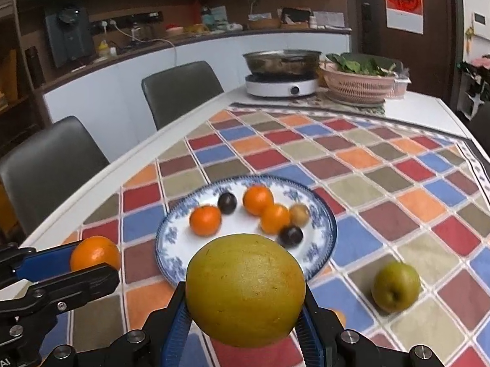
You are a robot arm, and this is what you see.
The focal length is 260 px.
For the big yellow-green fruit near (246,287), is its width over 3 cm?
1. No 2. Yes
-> 2
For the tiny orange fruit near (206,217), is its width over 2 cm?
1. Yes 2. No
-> 1
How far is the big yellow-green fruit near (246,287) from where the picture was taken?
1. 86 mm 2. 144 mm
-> 1
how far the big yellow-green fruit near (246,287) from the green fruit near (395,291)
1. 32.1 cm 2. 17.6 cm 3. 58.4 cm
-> 2
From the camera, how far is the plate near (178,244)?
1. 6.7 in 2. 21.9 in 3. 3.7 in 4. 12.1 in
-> 4
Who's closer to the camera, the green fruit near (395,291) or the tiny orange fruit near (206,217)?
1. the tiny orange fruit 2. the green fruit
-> 2
